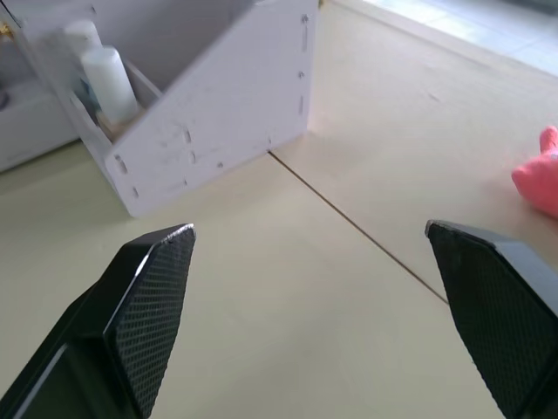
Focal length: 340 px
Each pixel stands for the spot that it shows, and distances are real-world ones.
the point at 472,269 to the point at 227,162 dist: 25.9 centimeters
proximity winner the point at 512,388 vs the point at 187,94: the point at 512,388
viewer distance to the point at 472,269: 7.9 centimeters
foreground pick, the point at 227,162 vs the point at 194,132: the point at 194,132
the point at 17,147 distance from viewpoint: 30.9 centimeters
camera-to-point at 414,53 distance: 47.2 centimeters
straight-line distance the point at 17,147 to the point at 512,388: 38.5 centimeters
